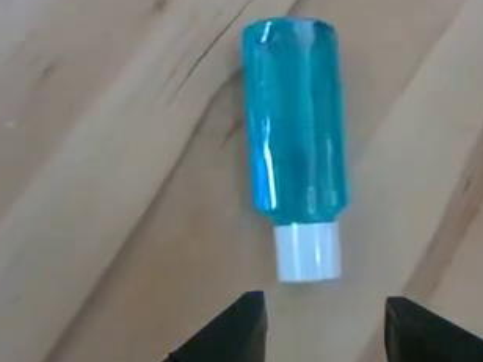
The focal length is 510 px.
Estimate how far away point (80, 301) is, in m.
0.169
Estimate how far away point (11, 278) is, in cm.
16.4
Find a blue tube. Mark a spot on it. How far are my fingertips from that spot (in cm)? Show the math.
Where the fingertips would meet: pixel (327, 315), depth: about 11.0 cm
Blue tube: pixel (295, 144), depth: about 17.2 cm
Forward = object depth - fingertip depth = 17.2 - 11.0 = 6.2 cm
Right of the fingertips: about -0.5 cm
Down from the fingertips: about -4.7 cm
Straight-line distance = sqrt(forward^2 + right^2 + down^2) = sqrt(6.2^2 + (-0.5)^2 + (-4.7)^2) = 7.8 cm
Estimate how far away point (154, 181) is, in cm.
17.6
